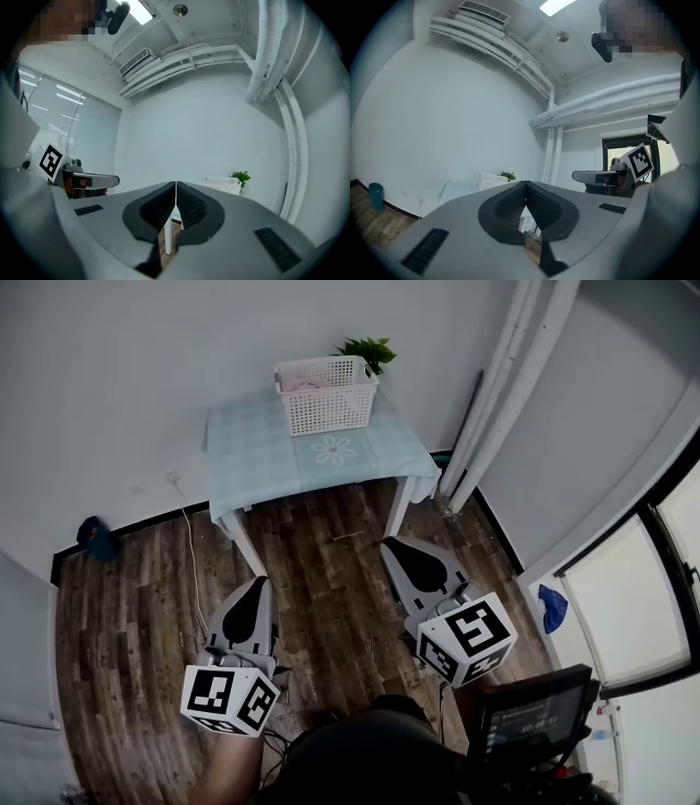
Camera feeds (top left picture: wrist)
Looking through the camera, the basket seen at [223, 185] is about sixty-one centimetres away.
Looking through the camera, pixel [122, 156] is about one hundred eighty-eight centimetres away.
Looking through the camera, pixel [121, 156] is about one hundred eighty-six centimetres away.
